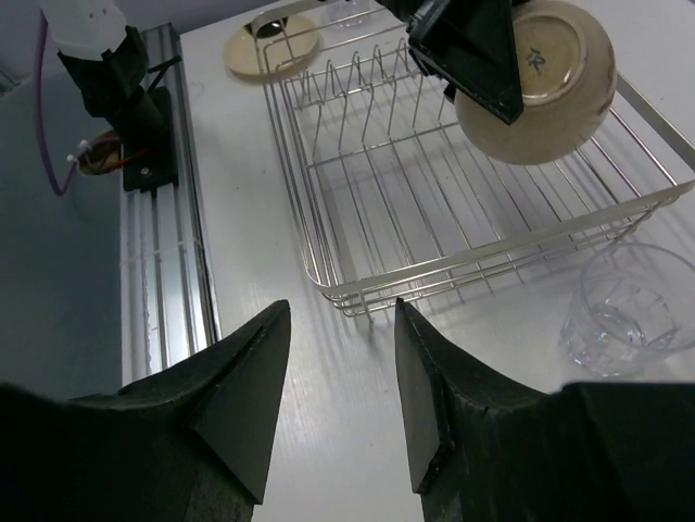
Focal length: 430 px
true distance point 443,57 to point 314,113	310 millimetres
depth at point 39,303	479 millimetres
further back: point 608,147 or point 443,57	point 608,147
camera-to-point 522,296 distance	394 millimetres
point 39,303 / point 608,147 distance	659 millimetres
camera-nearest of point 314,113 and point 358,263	point 358,263
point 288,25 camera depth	684 millimetres
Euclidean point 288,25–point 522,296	567 millimetres
